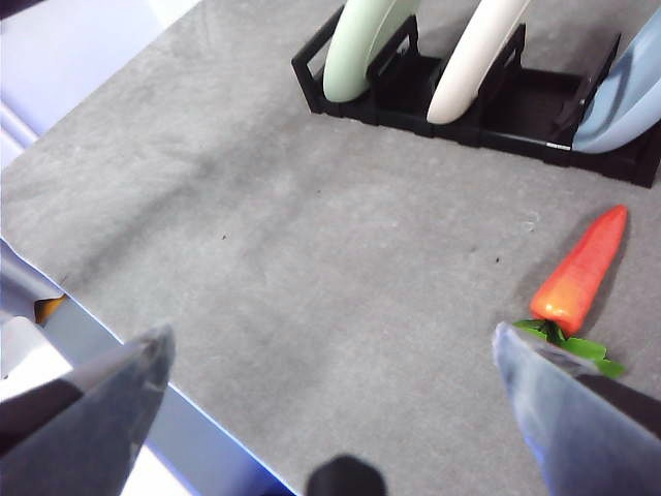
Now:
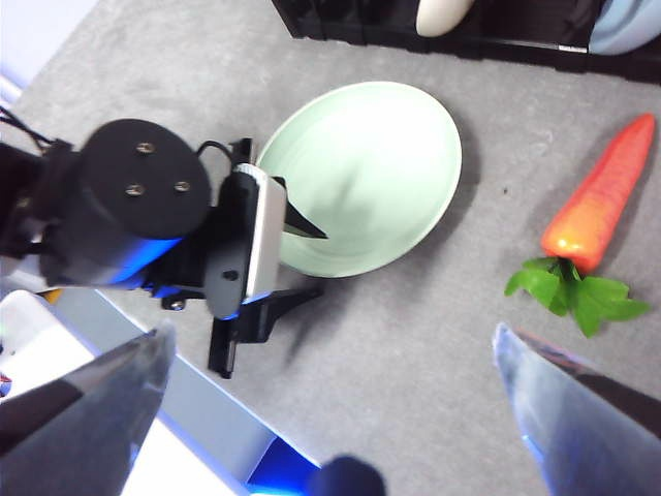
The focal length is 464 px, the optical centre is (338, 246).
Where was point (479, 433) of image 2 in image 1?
[469, 480]
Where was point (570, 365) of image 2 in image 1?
on the gripper
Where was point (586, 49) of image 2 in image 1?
[569, 147]
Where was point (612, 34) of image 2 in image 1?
[592, 137]
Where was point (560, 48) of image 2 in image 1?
[547, 144]
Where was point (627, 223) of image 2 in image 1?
[604, 296]
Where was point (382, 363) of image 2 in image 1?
[380, 408]
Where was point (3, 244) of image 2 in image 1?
moved
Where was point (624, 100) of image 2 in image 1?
[601, 192]
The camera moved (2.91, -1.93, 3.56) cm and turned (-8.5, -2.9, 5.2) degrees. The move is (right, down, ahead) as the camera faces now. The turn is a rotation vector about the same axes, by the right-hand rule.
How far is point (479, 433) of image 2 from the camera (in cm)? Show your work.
Match in image 1: (469, 480)
Lens distortion: small
Corrected for the turn = (469, 480) rotated by (8.5, 2.9, -5.2) degrees = (503, 389)
Shift in y = 389 − 433 = -44 px
Pixels from centre = 389 − 246 = 143 px
Depth = (focal length × move down − pixels from centre × move ahead) ÷ shift = (464 × (-1.93) − 143 × 3.56) ÷ (-44) = (-895.52 − 509.08) ÷ (-44) = -1404.6 ÷ (-44) = 31.9 cm
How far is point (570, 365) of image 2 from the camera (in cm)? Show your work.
Match in image 1: it moves with the camera, so can't triangulate
Estimated depth ≈ 10.6 cm
